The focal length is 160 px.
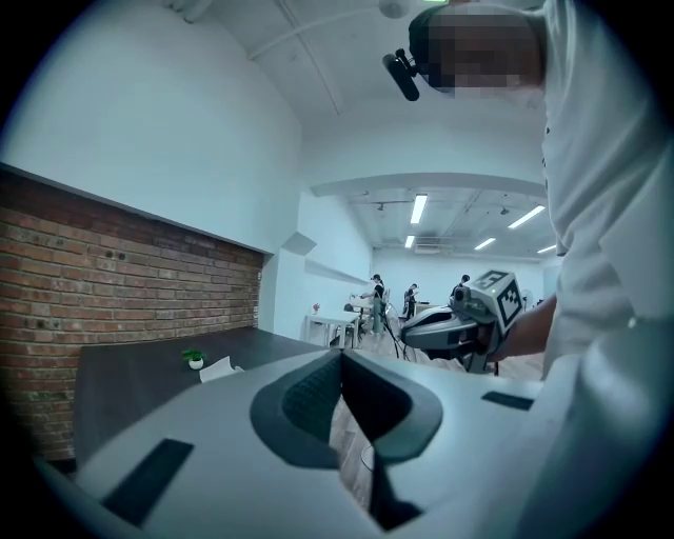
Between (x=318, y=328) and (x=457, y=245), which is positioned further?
(x=457, y=245)

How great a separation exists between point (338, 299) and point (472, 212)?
375.9cm

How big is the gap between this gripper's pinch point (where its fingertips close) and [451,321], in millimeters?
183

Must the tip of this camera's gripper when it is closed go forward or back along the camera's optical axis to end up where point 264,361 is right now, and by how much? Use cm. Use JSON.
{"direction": "forward", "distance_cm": 58.8}

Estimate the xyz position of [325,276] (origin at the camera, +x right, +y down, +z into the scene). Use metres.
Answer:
(-0.192, 0.111, 2.701)

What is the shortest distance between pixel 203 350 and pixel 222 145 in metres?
1.248

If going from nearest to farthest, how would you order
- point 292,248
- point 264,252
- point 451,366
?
point 264,252 → point 292,248 → point 451,366

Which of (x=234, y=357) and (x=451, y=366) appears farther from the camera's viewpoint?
(x=451, y=366)

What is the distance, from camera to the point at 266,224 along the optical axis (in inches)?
48.51

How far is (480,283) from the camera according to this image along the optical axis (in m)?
0.207

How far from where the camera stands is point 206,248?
881 millimetres

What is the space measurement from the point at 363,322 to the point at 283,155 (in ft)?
12.582

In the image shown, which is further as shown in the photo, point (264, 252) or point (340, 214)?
point (340, 214)

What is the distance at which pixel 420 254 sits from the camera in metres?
4.731

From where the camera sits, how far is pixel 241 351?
2.468ft

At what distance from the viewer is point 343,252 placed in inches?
117.06

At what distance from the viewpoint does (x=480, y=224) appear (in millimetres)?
3427

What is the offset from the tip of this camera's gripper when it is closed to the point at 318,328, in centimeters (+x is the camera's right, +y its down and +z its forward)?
(-29.5, 86.0, 225.1)

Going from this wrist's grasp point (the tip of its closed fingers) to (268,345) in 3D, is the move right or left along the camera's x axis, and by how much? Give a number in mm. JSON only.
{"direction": "left", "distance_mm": 442}

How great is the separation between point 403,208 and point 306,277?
2.695 metres

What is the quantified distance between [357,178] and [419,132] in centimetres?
78.3

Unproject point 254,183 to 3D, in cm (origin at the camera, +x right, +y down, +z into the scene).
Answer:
(-63.7, -66.5, 105.7)

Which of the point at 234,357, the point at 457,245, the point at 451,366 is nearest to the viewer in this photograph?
the point at 234,357

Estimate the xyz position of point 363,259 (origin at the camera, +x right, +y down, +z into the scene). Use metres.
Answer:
(0.750, -0.294, 4.433)

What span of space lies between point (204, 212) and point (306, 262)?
1.424 m

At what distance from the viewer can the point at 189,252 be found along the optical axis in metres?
0.767

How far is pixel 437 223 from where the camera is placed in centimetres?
384.2
